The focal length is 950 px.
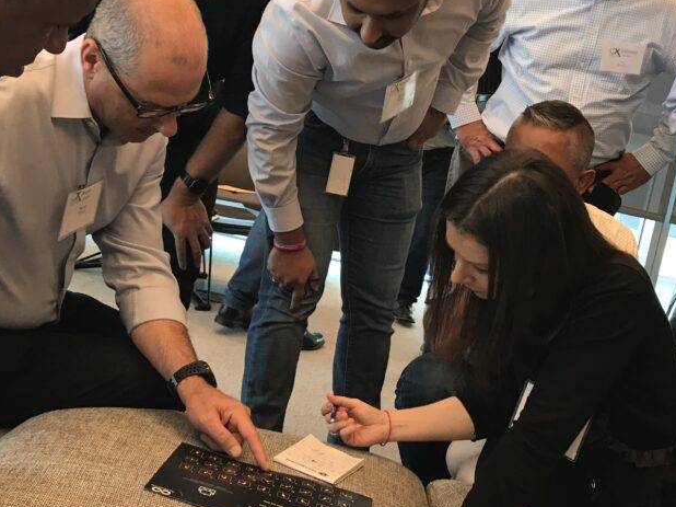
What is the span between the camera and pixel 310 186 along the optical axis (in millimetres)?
2306

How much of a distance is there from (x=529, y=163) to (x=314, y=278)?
84 centimetres

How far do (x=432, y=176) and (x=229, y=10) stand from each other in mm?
2069

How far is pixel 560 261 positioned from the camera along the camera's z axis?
156 cm

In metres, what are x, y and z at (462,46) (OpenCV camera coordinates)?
(0.32, -0.53, 2.43)

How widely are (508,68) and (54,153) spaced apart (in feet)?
5.50

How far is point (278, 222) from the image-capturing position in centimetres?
224

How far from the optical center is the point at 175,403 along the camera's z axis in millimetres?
1905

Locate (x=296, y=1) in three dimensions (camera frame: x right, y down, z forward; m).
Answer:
(-0.09, -0.54, 2.03)

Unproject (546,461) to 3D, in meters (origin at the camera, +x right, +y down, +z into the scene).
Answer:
(0.33, 0.33, 1.55)

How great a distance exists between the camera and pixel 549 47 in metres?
2.83

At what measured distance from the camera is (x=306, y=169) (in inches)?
91.1

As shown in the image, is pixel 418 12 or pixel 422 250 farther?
pixel 422 250

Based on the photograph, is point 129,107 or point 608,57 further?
point 608,57

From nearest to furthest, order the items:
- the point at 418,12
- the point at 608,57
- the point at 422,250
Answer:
the point at 418,12
the point at 608,57
the point at 422,250

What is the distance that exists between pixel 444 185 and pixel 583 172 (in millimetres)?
1812

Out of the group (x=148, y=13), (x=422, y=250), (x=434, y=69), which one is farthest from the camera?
(x=422, y=250)

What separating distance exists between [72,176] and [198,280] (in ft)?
8.85

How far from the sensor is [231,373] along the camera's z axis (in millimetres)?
3284

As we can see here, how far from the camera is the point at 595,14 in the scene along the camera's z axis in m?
2.79

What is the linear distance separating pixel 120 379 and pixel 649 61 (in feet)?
6.10

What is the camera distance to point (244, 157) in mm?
4426

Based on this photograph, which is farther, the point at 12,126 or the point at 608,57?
the point at 608,57
